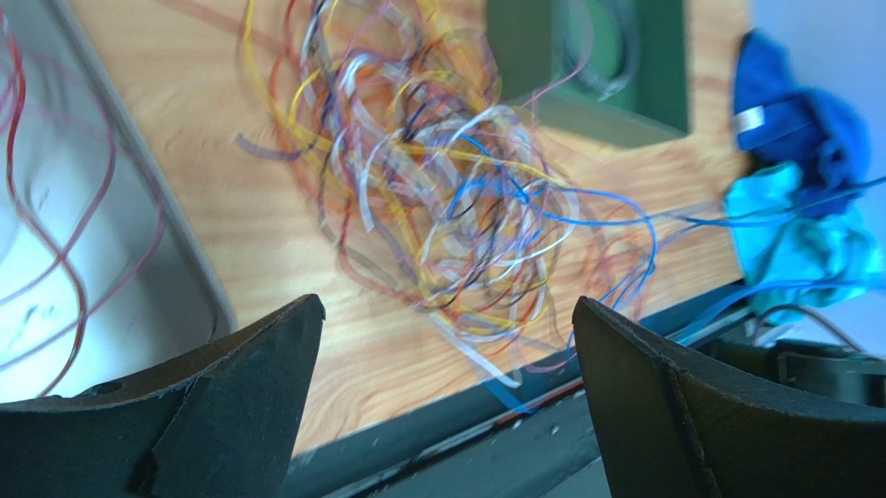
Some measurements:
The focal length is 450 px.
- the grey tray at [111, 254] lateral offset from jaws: 14.8 centimetres to the left
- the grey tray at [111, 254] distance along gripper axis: 4.3 centimetres
